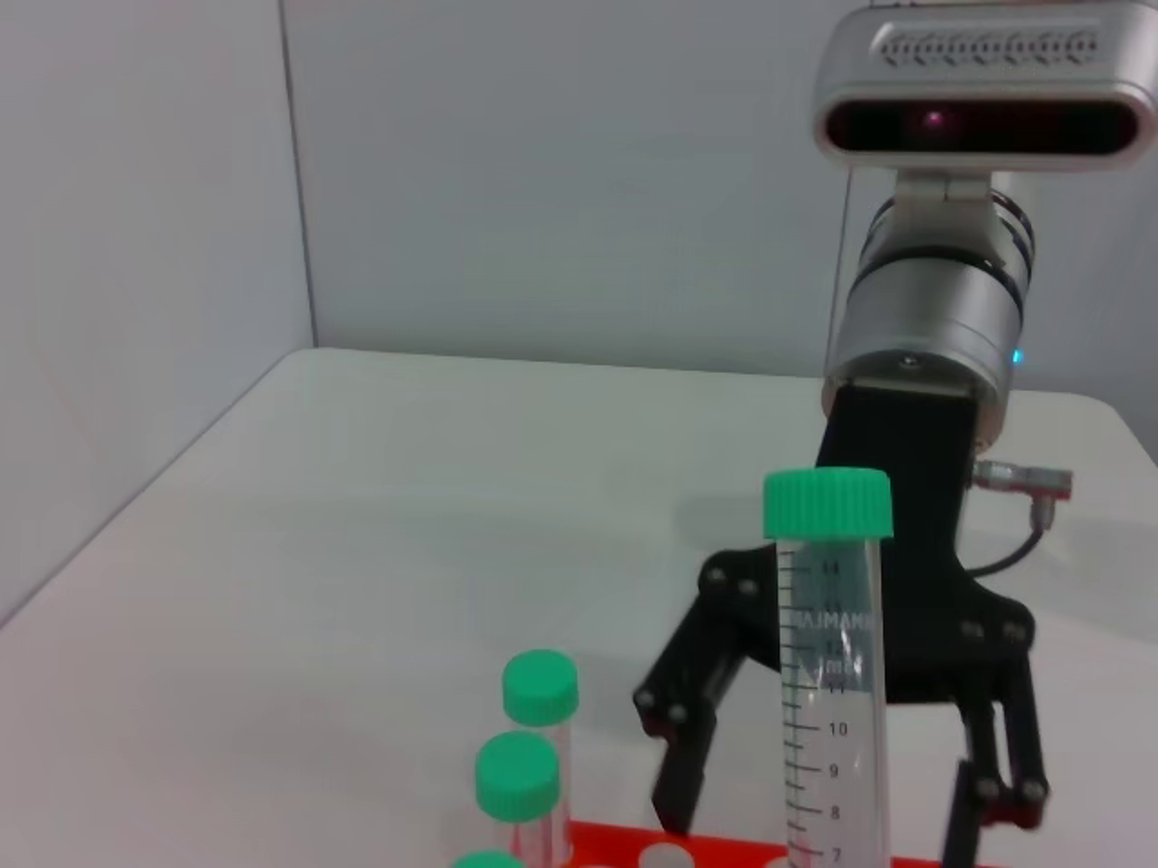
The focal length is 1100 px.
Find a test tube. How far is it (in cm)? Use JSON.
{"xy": [516, 767], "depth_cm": 26.5}
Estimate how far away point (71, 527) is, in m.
0.549
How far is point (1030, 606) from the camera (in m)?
0.531
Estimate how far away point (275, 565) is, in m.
0.548
